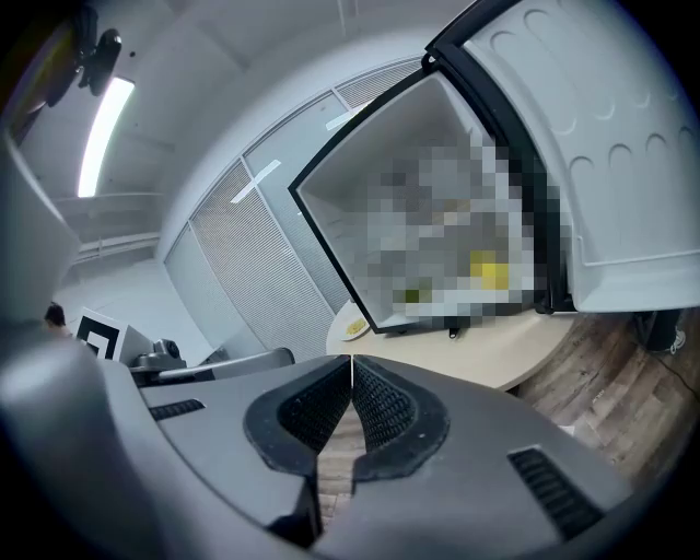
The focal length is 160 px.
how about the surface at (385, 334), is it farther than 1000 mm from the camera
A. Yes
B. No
B. No
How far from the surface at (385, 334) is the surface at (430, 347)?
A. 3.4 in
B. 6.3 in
B. 6.3 in
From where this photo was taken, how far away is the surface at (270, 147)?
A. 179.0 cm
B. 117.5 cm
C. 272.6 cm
B. 117.5 cm
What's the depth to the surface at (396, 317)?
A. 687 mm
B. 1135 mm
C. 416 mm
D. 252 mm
C. 416 mm
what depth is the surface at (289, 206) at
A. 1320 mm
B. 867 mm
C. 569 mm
A. 1320 mm
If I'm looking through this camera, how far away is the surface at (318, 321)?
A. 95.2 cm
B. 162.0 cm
B. 162.0 cm
